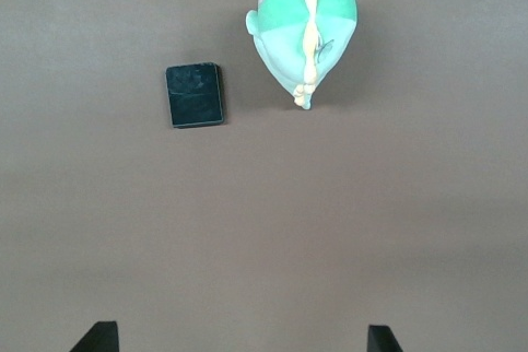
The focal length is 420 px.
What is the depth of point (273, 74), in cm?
54.9
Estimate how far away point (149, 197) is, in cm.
63.3
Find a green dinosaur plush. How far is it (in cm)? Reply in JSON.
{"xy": [305, 20], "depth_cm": 40.2}
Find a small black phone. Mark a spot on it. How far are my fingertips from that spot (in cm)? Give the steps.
Where the fingertips would meet: pixel (247, 335), depth ≈ 16.4 cm
Small black phone: pixel (194, 94), depth ≈ 58.8 cm
Ahead = object depth − fingertip depth = 58.8 − 16.4 = 42.4 cm
Right of the fingertips ≈ -10.2 cm
Down from the fingertips ≈ -18.0 cm
Total distance = √(ahead² + right² + down²) = √(42.4² + (-10.2)² + (-18.0)²) = 47.2 cm
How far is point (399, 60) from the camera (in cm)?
58.5
